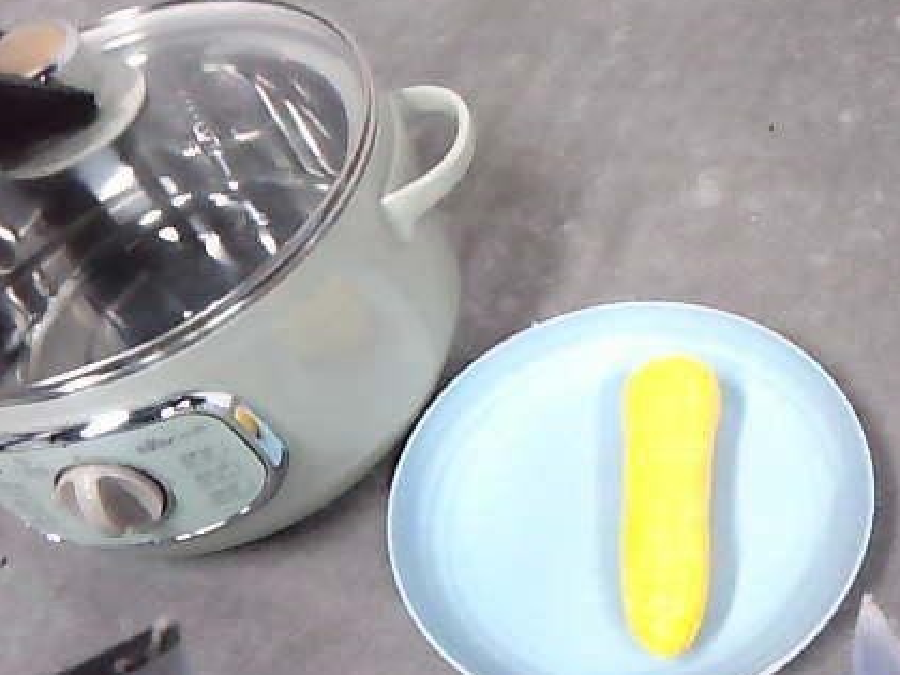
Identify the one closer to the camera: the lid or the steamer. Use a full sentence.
Comparing how far the lid and the steamer are from the camera, the nearer is the steamer.
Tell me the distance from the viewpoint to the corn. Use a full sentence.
Seen from the camera, the corn lies at a depth of 14.8 inches.
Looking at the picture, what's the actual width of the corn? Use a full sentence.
The estimated width of the corn is 1.4 inches.
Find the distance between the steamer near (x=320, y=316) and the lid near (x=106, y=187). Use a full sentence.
The direct distance between the steamer and the lid works out to 7.5 inches.
